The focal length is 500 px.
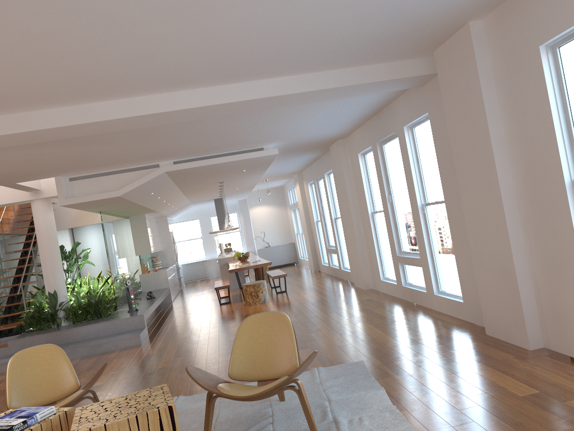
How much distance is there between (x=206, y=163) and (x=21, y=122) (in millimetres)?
3505

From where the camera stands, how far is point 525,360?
394 centimetres

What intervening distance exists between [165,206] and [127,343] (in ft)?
17.0

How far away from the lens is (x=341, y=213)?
10.1m

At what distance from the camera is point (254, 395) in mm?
3180

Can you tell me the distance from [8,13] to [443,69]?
3644 millimetres

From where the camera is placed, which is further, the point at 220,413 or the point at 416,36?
the point at 416,36

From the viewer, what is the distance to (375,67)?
4931mm

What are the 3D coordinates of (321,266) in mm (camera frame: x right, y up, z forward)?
(907, -1334, 13073)

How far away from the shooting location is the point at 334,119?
273 inches

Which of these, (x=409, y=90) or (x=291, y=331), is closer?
(x=291, y=331)

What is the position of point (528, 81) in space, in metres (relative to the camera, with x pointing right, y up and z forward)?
(1.83, 1.01, 3.76)

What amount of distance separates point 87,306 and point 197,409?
5.18 metres

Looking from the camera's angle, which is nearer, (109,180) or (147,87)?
(147,87)

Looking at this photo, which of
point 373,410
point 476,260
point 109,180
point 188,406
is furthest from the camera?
point 109,180

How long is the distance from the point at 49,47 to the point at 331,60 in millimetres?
2393

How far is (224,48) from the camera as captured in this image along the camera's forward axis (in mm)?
3799

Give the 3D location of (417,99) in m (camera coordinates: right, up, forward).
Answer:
(1.50, 1.33, 5.68)

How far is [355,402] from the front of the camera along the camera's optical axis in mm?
3681

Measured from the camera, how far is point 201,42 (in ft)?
11.8

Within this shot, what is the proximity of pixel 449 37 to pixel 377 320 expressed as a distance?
3.44m

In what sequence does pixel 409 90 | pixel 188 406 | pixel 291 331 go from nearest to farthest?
pixel 291 331, pixel 188 406, pixel 409 90

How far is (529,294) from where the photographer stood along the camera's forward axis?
4.16 m
